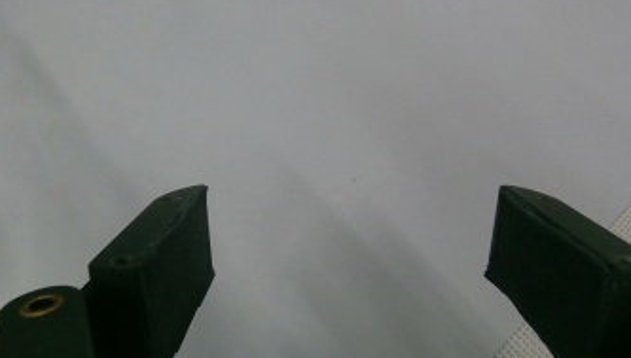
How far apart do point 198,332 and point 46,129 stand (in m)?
0.10

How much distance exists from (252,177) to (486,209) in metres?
0.08

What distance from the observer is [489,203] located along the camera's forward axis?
0.472 feet

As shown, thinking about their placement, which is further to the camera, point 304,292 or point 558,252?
point 304,292

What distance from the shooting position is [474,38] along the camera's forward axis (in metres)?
0.17

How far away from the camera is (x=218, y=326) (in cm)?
13.0

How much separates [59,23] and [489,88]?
186 millimetres

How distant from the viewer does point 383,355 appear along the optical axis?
0.411 feet

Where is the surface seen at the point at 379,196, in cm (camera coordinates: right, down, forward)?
(2.3, 0.6, 14.6)

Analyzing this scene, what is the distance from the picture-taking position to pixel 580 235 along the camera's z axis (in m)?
0.07

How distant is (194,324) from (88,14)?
14.6 centimetres

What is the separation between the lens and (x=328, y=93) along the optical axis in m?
0.16

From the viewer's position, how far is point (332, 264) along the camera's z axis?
0.449ft

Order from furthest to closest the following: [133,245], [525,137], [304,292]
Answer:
[525,137]
[304,292]
[133,245]

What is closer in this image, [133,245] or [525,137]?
[133,245]

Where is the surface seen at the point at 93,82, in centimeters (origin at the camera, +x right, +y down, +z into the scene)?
(-9.1, -4.0, 16.9)

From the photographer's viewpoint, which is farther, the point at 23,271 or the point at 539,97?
the point at 539,97

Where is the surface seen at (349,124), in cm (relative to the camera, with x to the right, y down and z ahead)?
(1.3, -2.1, 15.8)

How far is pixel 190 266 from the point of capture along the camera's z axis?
0.09 m

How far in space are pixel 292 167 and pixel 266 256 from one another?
0.03m

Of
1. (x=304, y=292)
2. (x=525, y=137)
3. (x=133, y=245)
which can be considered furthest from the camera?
(x=525, y=137)

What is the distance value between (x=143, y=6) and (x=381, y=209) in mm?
140

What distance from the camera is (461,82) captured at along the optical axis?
164 millimetres
